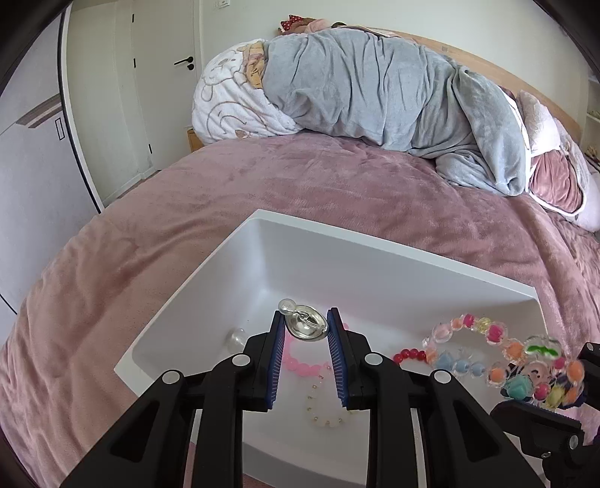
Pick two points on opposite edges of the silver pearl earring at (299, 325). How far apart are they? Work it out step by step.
Real span: about 1.7 cm
Edges: (295, 338), (307, 306)
Span in the image = sqrt((307 - 295)^2 + (338 - 306)^2) = 34 px
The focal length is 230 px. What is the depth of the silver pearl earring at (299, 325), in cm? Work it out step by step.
Distance = focal length * real span / span in the image = 230 * 1.7 / 34 = 11.5 cm
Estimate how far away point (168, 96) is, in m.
1.273
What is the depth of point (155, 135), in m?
1.589
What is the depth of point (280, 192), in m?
0.400
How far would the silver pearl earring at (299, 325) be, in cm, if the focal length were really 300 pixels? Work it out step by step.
Distance = focal length * real span / span in the image = 300 * 1.7 / 34 = 15.0 cm
